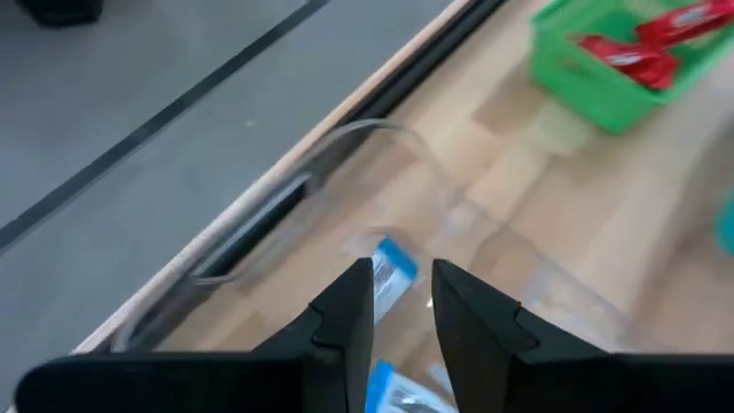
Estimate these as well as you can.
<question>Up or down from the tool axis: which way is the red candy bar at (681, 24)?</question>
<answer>up</answer>
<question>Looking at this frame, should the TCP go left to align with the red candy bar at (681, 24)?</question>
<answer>no</answer>
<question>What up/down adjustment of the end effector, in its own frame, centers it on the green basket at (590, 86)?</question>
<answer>4.8 centimetres up</answer>
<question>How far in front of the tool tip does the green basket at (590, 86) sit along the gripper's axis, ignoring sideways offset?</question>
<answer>19.5 centimetres</answer>
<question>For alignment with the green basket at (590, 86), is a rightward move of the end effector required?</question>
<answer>yes</answer>
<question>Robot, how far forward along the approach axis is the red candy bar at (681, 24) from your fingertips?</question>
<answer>23.1 centimetres</answer>
